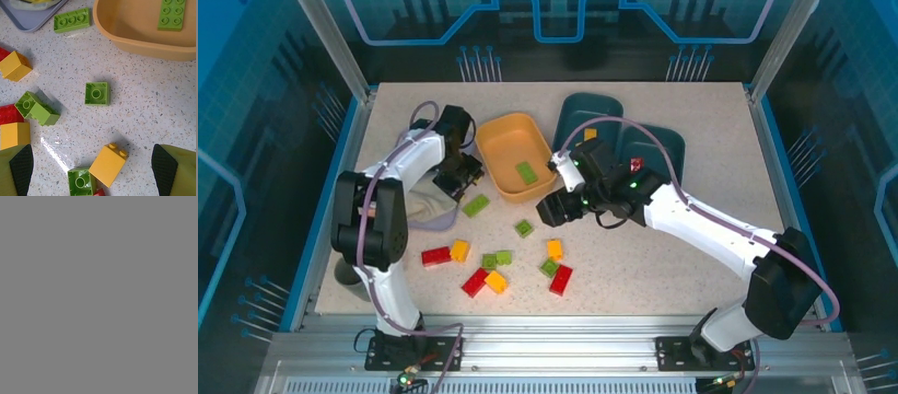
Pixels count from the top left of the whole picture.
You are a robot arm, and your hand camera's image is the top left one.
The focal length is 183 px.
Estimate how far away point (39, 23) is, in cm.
32.3
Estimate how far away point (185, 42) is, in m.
0.249
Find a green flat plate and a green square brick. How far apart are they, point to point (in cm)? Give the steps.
Green flat plate: at (172, 8), depth ≈ 25.8 cm
Green square brick: at (97, 93), depth ≈ 25.8 cm
Gap in the image plane ≈ 16.3 cm
Depth gap = 25.8 - 25.8 = 0.0 cm
Straight-line distance = √(gap in the image plane² + depth gap²) = √(16.3² + 0.0²) = 16.3 cm
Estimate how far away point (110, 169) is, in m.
0.217
